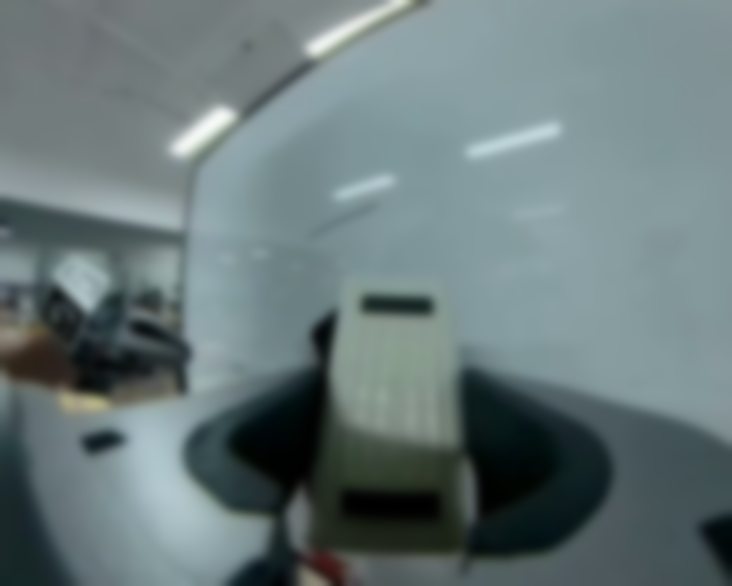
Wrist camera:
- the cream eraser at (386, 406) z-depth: 0.091 metres
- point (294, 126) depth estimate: 0.334 metres
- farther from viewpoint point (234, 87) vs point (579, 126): Point (234, 87)
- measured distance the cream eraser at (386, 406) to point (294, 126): 0.404 metres
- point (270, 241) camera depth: 0.357 metres
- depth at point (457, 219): 0.196 metres
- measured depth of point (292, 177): 0.330 metres
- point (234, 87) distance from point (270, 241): 3.707 metres
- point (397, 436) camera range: 0.087 metres
